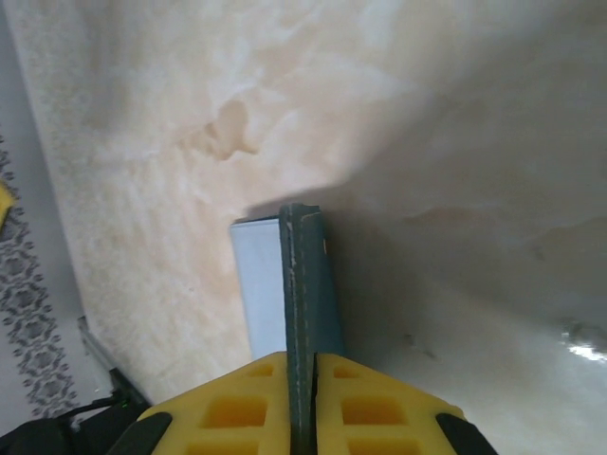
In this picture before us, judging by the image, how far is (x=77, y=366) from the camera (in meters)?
0.706

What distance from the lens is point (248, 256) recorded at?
0.178 meters

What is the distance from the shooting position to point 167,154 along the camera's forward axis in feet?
0.792

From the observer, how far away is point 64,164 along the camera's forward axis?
47.2 cm

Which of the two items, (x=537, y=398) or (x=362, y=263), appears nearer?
(x=537, y=398)

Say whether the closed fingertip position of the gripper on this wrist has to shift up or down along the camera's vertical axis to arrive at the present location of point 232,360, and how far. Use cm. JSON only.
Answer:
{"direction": "down", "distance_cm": 4.9}

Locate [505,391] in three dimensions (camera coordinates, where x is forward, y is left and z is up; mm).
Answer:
(111, -60, -48)

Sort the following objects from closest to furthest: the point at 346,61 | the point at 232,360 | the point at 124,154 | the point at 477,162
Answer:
the point at 477,162 → the point at 346,61 → the point at 232,360 → the point at 124,154

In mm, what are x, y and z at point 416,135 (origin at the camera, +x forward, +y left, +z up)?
(112, -34, 29)

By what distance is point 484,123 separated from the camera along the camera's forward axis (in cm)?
9.7

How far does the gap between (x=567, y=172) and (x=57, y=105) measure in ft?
1.651

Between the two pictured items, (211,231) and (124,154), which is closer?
(211,231)

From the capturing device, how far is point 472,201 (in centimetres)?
10.4

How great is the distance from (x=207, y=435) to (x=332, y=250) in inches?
3.91

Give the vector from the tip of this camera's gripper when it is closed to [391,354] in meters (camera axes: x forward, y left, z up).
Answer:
(0.047, -0.032, -0.011)

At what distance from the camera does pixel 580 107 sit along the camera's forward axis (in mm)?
82

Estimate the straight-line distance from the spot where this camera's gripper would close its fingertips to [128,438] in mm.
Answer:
46

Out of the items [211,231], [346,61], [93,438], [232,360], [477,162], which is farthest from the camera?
[93,438]

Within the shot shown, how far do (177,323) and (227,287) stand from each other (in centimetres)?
10.6

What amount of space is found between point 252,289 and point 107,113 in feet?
0.742

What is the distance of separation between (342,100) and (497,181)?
0.192ft

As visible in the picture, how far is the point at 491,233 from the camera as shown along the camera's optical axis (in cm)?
10.3

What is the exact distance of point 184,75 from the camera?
0.203 meters

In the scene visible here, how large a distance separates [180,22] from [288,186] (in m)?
0.111

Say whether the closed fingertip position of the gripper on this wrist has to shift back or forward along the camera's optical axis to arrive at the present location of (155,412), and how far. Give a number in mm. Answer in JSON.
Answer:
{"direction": "back", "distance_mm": 30}

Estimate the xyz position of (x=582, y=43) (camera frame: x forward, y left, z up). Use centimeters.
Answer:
(7.9, -6.0, 4.0)
